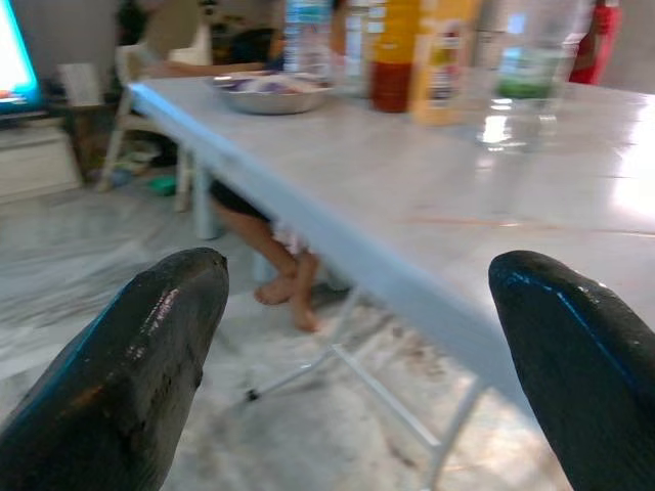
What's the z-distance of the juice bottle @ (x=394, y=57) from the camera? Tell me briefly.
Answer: Estimated at 54.5 centimeters.
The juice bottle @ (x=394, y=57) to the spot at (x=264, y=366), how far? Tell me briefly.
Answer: It's about 88.0 centimeters.
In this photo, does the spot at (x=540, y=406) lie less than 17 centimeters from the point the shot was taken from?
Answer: Yes
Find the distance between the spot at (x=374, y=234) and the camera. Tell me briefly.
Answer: It's about 29.1 centimeters away.
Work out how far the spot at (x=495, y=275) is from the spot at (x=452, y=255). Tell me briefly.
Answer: I'd say 17.8 centimeters.
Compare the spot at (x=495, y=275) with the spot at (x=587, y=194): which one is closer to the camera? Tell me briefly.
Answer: Going with the spot at (x=495, y=275).
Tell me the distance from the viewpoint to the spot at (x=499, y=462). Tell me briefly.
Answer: It's about 93.0 centimeters away.
